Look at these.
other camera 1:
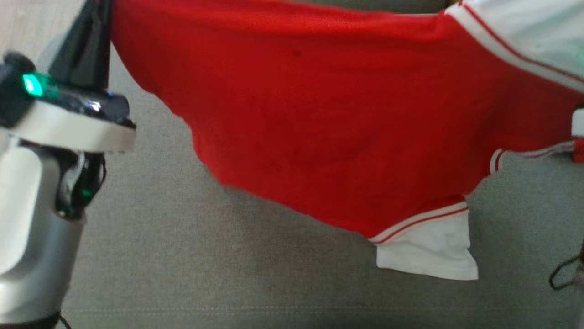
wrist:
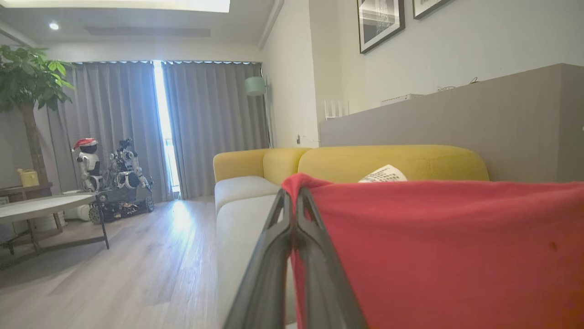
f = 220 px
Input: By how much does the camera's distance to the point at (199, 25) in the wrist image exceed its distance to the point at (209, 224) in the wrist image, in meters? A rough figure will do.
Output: 0.7 m
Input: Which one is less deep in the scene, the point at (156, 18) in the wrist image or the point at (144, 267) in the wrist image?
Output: The point at (144, 267) in the wrist image
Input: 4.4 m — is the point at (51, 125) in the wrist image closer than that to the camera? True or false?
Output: True
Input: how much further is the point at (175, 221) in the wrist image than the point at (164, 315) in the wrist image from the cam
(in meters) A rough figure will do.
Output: 1.4 m
